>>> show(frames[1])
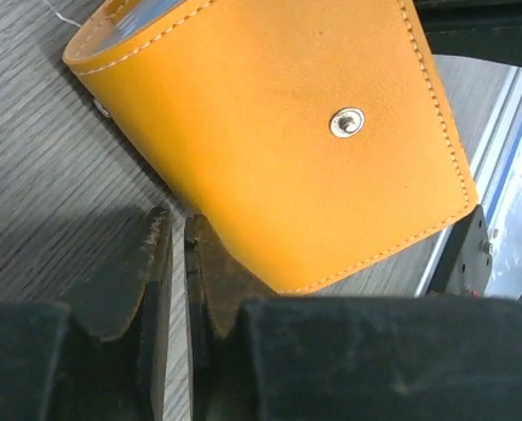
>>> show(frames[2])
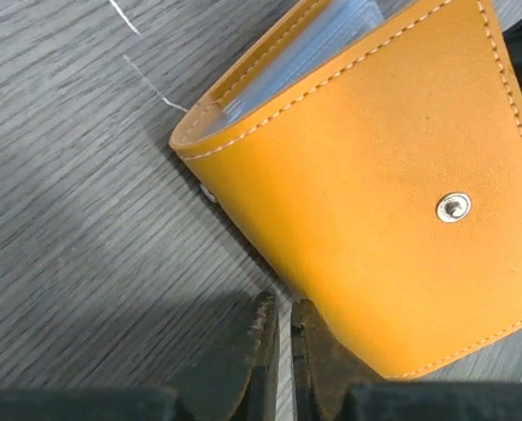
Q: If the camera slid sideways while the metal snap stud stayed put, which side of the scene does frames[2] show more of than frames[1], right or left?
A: left
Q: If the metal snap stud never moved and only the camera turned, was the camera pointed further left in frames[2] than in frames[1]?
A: yes
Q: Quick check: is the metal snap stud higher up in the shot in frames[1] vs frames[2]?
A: yes
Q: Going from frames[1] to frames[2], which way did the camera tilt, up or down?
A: up
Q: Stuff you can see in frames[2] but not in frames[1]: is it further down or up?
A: up
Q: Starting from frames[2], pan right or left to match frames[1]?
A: right
